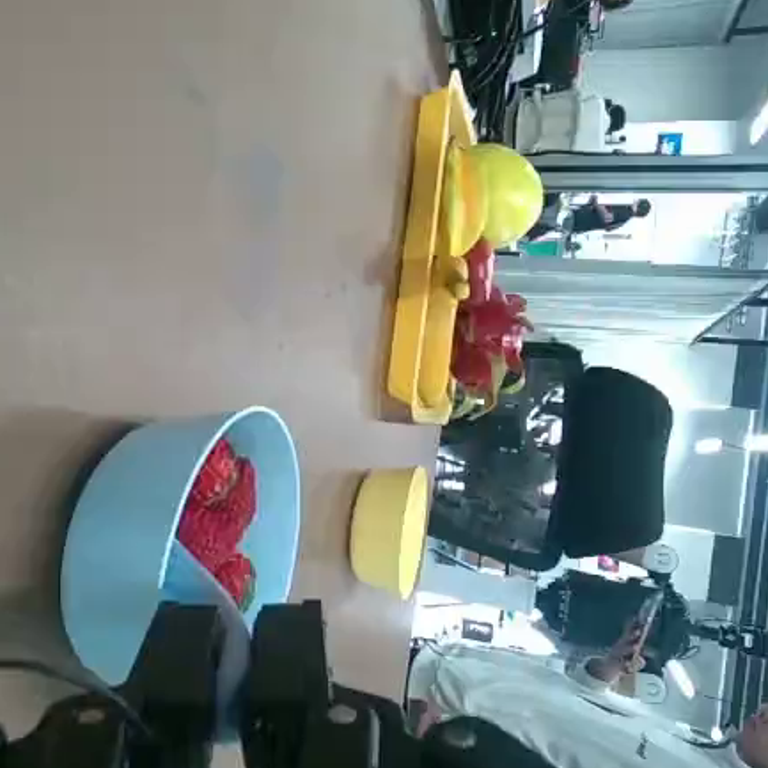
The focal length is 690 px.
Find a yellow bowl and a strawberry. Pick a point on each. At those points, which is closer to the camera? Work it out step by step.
Yellow bowl: at (391, 509), depth ≈ 56.3 cm
Strawberry: at (213, 483), depth ≈ 25.4 cm
Comparison: 25.4 < 56.3
Closer to the camera: strawberry
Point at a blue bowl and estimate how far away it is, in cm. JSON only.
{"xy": [126, 563], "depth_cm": 20.5}
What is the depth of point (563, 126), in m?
4.90
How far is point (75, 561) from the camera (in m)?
0.22
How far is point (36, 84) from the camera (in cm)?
19.8
